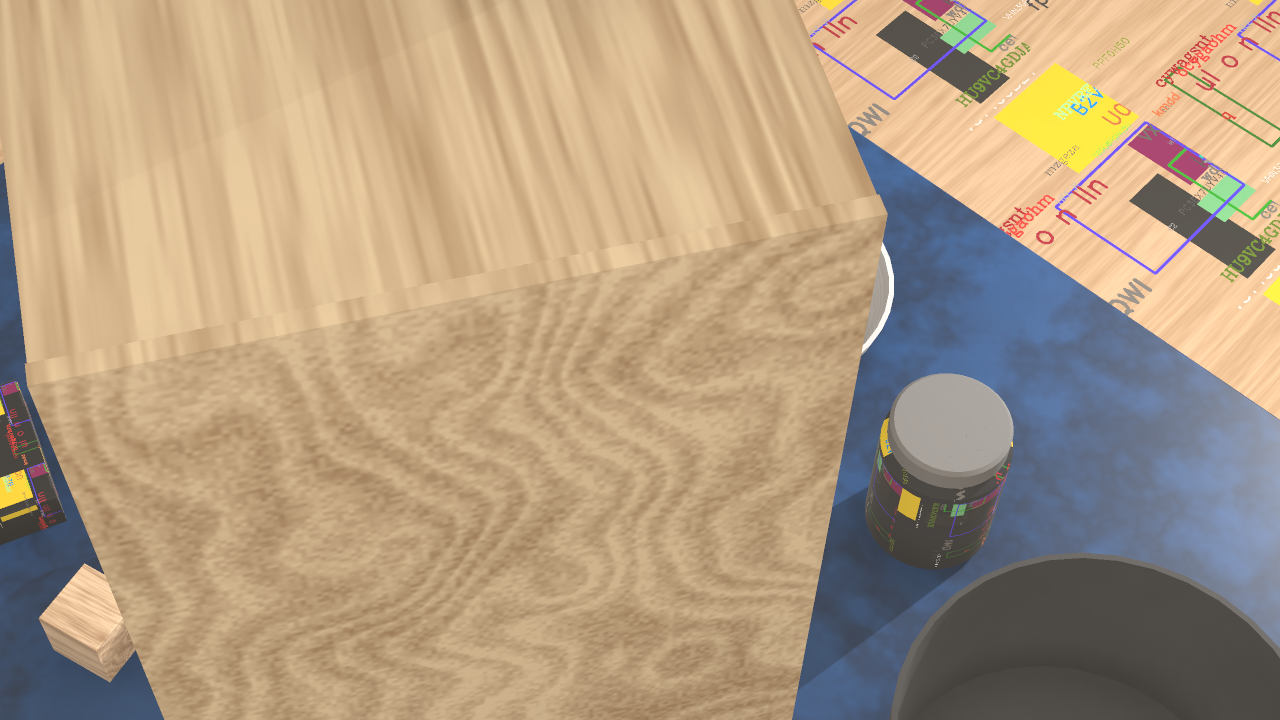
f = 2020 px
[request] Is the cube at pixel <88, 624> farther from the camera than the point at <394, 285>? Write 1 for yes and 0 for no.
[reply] 1
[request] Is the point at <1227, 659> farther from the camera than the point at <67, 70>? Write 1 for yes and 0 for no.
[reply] 1
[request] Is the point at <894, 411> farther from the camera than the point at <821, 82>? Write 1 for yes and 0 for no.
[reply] 1
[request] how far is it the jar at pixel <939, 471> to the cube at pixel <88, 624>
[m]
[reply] 0.441 meters.
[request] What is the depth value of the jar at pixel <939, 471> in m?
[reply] 1.025 meters.
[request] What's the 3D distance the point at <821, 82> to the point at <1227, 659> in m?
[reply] 0.504 meters.
